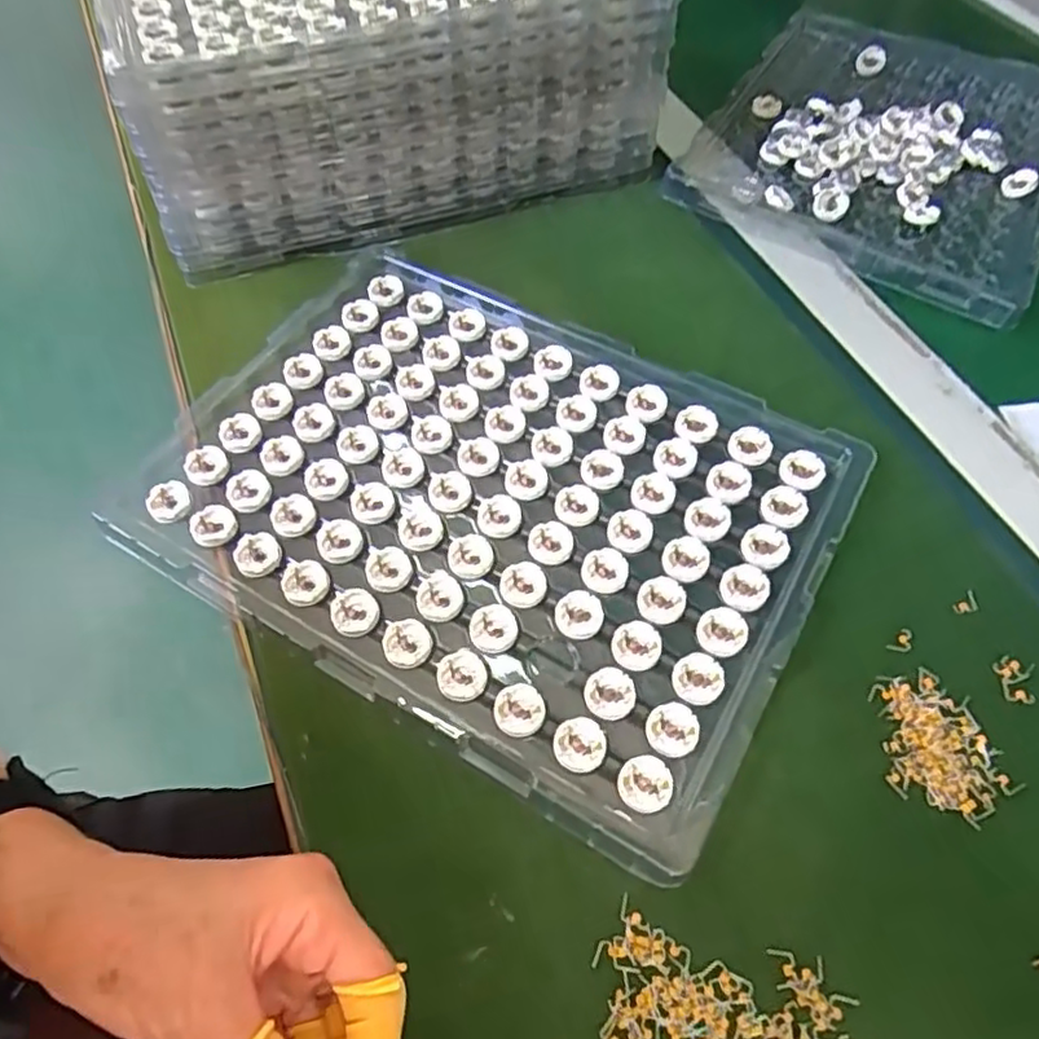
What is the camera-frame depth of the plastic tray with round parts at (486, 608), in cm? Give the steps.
Edge pixels: (144, 462), (755, 736)
Physical size parallel to the image plane: about 36.4 cm
Apparent size = sqrt((755 - 144)^2 + (736 - 462)^2) = 670 px
Focal length: about 760 px
Distance = focal length * physical size / apparent size = 760 * 36.4 / 670 = 41.3 cm
